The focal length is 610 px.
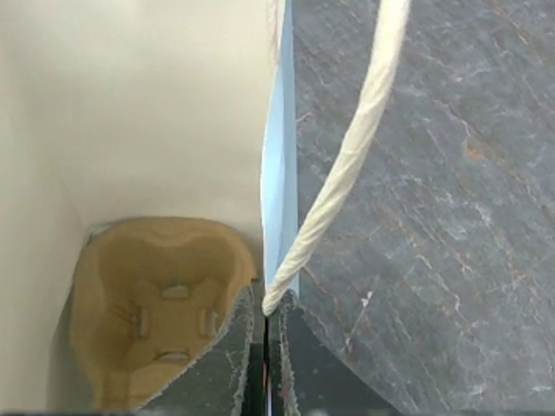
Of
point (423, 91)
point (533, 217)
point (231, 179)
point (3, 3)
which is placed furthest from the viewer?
point (423, 91)

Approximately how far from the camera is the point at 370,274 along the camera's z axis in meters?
0.429

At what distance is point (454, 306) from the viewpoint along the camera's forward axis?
0.417 metres

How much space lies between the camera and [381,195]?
46.6 cm

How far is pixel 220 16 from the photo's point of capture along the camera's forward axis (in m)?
0.227

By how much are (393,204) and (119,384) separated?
0.241m

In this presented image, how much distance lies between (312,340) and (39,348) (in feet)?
0.778

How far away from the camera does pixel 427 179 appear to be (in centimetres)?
47.5

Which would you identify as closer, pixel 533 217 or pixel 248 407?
pixel 248 407

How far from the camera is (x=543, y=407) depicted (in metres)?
0.381

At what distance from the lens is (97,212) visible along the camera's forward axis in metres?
0.332

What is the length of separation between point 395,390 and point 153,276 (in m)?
0.169

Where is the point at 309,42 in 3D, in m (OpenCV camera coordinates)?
(0.029, -0.149, 0.555)

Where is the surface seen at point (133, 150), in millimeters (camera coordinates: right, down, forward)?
(-69, -28, 294)

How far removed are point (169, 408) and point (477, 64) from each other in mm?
526

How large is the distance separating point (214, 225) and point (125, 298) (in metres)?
0.067

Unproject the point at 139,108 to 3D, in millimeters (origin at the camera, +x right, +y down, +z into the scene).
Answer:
(-61, -44, 270)

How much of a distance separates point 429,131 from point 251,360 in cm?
43.1

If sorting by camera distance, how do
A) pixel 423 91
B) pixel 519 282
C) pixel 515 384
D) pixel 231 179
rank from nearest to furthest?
1. pixel 231 179
2. pixel 515 384
3. pixel 519 282
4. pixel 423 91

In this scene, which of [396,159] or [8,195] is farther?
[396,159]

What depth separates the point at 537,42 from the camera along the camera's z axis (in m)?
0.562

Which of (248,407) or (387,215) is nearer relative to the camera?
(248,407)

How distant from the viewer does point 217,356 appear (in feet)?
0.333
